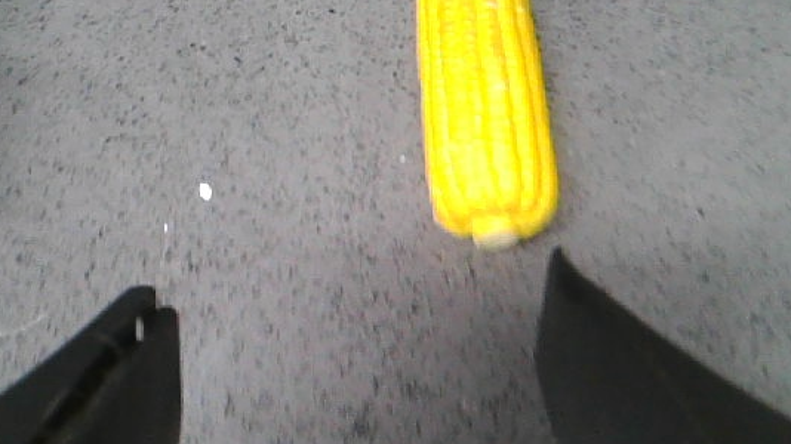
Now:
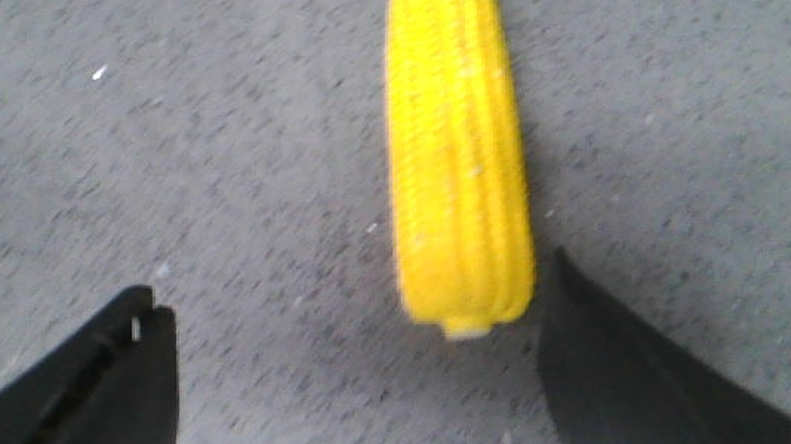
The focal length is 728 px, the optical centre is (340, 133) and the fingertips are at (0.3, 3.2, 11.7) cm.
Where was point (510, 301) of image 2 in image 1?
[537, 203]
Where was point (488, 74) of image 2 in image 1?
[512, 8]
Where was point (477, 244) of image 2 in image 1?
[506, 149]
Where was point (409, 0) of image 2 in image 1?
out of view
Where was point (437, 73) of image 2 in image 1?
[466, 5]
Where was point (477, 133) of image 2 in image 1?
[504, 55]
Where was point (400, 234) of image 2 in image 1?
[431, 148]
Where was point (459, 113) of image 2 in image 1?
[487, 38]
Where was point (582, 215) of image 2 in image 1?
[601, 154]
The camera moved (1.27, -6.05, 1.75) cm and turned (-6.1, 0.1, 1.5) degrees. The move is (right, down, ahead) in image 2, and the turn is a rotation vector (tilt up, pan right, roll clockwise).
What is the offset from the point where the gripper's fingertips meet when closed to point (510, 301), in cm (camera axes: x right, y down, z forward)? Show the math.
Match in image 1: (537, 203)
Lens distortion: small
Without the rotation = (537, 203) rotated by (6.1, -0.1, -1.5) degrees = (536, 120)
Disparity in y = 120 - 301 = -181 px
Pixels from centre = 120 - 133 = -13 px
Depth = (focal length * move down - pixels from centre * move ahead) / disparity = (728 * (-6.05) - (-13) * 1.75) / (-181) = (-4404.4 - (-22.75)) / (-181) = -4381.65 / (-181) = 24.2 cm
Right of the camera = (x - centre x) * depth / focal length = (510 - 340) * 24.2 / 728 = 5.7 cm
Down from the camera = (y - centre y) * depth / focal length = (301 - 133) * 24.2 / 728 = 5.6 cm
From the fingertips = (right, down, depth) - fingertips = (5.7, 5.6, 24.2) - (0.3, 3.2, 11.7) = (5.4, 2.4, 12.5) cm
Would the fingertips close on that exact spot? no
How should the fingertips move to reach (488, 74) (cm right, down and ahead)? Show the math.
Match in image 1: (512, 8)
Lens distortion: small
Without the rotation = (512, 8) rotated by (6.1, -0.1, -1.5) degrees = (510, -78)
Disparity in y = -78 - 74 = -152 px
Pixels from centre = -78 - 133 = -211 px
Depth = (focal length * move down - pixels from centre * move ahead) / disparity = (728 * (-6.05) - (-211) * 1.75) / (-152) = (-4404.4 - (-369.25)) / (-152) = -4035.15 / (-152) = 26.5 cm
Right of the camera = (x - centre x) * depth / focal length = (488 - 340) * 26.5 / 728 = 5.4 cm
Down from the camera = (y - centre y) * depth / focal length = (74 - 133) * 26.5 / 728 = -2.1 cm
From the fingertips = (right, down, depth) - fingertips = (5.4, -2.1, 26.5) - (0.3, 3.2, 11.7) = (5.1, -5.3, 14.8) cm
Would the fingertips close on that exact spot? no
